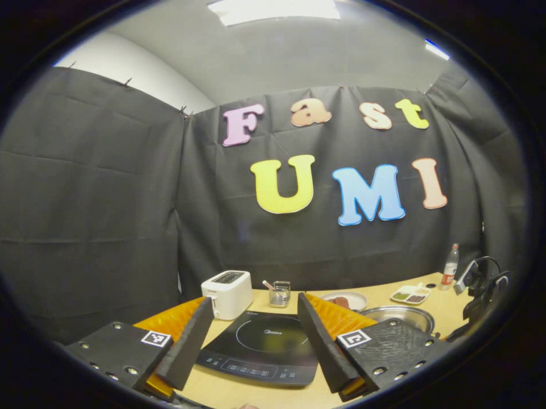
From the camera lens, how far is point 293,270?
87.7 cm

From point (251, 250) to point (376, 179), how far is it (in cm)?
80.0

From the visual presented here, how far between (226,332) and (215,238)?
2.132 feet

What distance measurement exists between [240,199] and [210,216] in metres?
0.211

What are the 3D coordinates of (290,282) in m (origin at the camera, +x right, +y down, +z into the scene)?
(0.101, 0.461, 0.869)

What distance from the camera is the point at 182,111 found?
49.06 inches

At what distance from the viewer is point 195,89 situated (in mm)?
1817

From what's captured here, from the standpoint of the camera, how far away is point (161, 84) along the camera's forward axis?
1.263 metres

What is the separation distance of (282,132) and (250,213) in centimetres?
59.2

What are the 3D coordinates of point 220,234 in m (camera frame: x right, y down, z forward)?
(-0.295, 0.196, 0.983)

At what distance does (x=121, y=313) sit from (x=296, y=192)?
1.172 meters

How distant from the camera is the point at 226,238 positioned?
971mm

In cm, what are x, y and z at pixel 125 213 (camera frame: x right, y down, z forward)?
(-75.0, 5.1, 70.7)

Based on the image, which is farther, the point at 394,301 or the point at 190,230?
the point at 190,230

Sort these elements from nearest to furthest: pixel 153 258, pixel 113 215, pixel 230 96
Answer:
pixel 113 215, pixel 153 258, pixel 230 96

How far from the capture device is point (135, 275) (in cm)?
66.0

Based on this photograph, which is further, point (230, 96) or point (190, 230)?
point (230, 96)

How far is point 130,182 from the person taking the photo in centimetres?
76.3

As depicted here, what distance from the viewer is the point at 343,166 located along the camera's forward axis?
3.001ft

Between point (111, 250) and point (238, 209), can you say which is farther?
point (238, 209)

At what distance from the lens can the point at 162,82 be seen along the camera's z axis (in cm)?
126.8

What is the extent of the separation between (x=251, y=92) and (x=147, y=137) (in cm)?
180.1

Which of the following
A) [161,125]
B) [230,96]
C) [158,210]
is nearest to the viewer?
[158,210]
